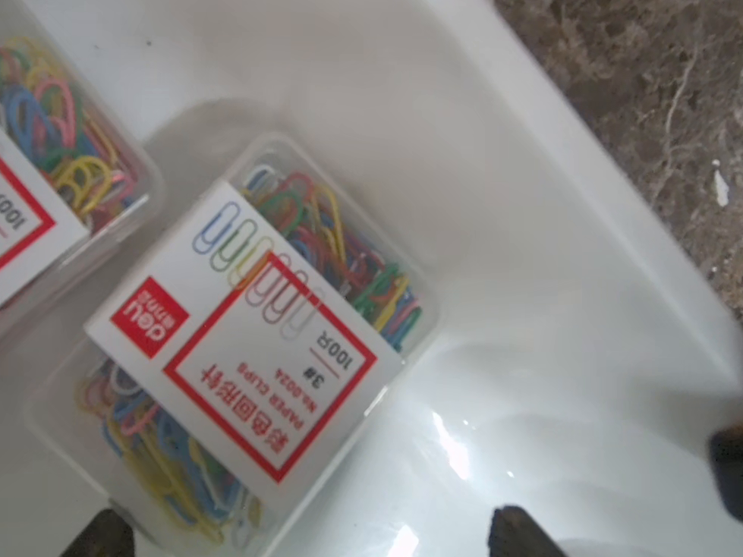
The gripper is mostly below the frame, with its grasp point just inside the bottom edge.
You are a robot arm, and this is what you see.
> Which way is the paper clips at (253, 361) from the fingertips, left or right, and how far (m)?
0.010 m left.
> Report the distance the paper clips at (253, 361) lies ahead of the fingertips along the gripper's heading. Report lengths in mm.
Roughly 14 mm.
